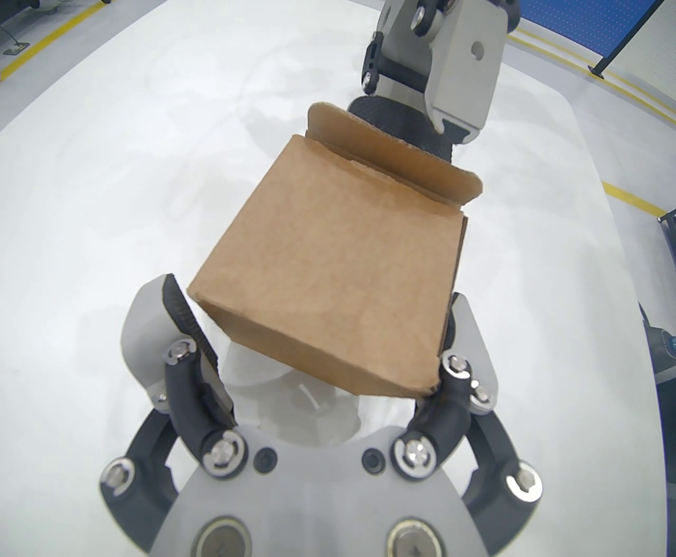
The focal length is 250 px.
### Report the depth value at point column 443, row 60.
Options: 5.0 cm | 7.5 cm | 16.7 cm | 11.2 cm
7.5 cm

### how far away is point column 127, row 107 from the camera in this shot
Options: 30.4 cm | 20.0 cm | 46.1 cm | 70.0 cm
20.0 cm

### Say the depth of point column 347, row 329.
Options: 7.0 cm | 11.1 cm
7.0 cm

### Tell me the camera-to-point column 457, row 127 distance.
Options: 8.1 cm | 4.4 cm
8.1 cm

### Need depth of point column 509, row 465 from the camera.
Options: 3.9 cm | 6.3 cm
6.3 cm

